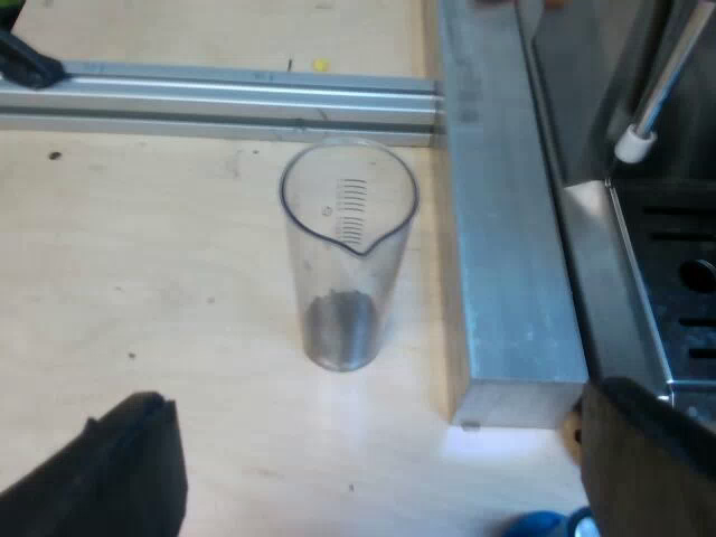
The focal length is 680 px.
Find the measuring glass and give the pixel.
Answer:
(347, 257)

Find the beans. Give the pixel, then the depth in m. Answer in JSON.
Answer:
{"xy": [340, 324], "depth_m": 0.293}

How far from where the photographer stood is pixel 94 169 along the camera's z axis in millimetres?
394

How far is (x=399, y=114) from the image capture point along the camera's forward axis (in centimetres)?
40.1

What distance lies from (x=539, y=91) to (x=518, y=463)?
0.669 feet

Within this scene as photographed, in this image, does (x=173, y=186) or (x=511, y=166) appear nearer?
(x=511, y=166)

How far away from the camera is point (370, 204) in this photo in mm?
287

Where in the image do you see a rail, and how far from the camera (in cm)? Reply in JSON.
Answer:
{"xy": [224, 102], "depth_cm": 39.3}

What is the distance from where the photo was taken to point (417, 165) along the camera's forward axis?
0.42 m

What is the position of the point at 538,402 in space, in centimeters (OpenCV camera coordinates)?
(7.6, 5.1, 30.0)

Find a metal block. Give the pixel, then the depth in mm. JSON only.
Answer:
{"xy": [505, 279], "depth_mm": 311}

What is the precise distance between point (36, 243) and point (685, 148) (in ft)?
1.09

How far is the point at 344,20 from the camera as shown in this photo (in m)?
0.49

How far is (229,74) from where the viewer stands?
0.40 m

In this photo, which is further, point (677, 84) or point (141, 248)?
point (141, 248)

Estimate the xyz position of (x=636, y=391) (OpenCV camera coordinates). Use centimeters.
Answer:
(4.2, 1.7, 10.8)

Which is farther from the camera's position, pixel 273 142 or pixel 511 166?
pixel 273 142

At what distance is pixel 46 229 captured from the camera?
0.37 metres

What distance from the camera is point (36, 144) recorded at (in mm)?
400

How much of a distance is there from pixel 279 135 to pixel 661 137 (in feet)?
0.70

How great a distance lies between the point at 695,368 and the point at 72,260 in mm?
304
